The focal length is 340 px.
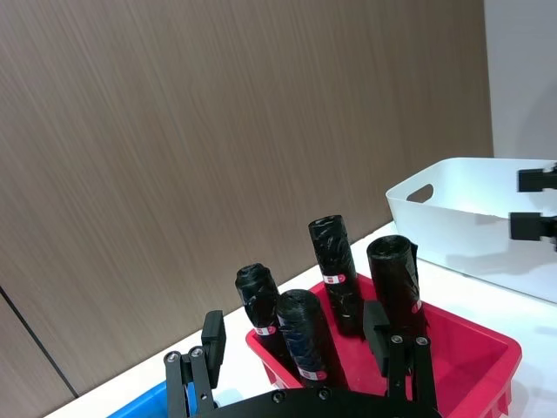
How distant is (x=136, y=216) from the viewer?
1.651 feet

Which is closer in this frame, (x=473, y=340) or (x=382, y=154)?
(x=473, y=340)

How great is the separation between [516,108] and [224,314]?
2.520 feet

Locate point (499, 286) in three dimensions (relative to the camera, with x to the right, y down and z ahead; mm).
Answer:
(299, 111, 461)

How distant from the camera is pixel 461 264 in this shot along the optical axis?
49.9 centimetres

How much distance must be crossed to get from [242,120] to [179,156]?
0.115 metres

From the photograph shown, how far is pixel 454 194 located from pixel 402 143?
144mm

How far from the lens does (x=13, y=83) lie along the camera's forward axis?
0.416 m

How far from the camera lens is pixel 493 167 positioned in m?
0.586

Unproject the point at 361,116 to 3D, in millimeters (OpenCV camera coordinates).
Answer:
(154, -166, 648)

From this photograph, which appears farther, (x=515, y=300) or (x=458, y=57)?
(x=458, y=57)

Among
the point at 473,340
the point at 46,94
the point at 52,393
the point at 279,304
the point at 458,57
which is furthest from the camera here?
the point at 458,57

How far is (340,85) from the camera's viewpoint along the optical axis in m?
0.617

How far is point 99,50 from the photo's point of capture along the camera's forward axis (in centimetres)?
45.0

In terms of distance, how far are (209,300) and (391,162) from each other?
0.444 metres

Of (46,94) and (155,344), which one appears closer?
(46,94)

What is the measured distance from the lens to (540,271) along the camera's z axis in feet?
1.314

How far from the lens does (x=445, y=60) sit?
0.717 m

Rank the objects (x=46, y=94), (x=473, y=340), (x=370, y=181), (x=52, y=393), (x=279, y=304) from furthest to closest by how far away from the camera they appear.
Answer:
(x=370, y=181), (x=52, y=393), (x=46, y=94), (x=473, y=340), (x=279, y=304)

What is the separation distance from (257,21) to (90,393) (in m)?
0.619

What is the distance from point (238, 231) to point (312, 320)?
1.003ft

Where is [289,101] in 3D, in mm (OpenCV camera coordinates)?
(16, -174, 580)

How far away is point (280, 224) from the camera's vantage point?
61.3cm
